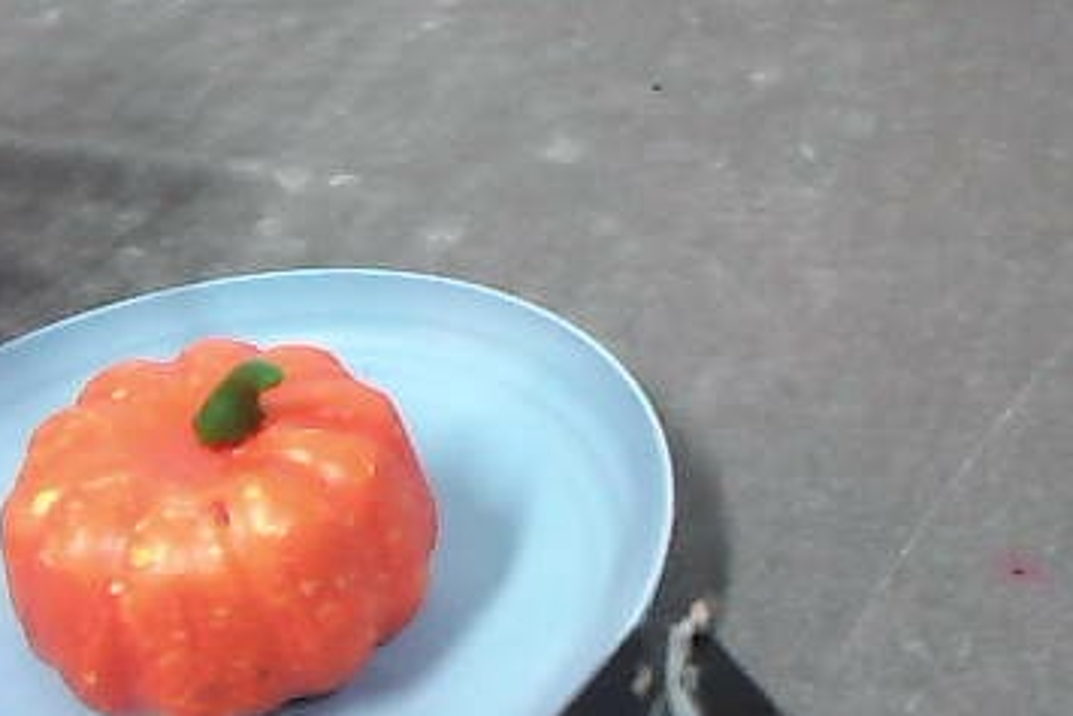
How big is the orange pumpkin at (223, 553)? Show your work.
Actual size ~ 7.4 cm
Endpoints: (157, 363), (277, 705)
Size in the image = sqrt((277 - 157)**2 + (705 - 363)**2) = 362 px
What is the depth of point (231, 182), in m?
0.47
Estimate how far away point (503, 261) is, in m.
0.41
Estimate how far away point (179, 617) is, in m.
0.24
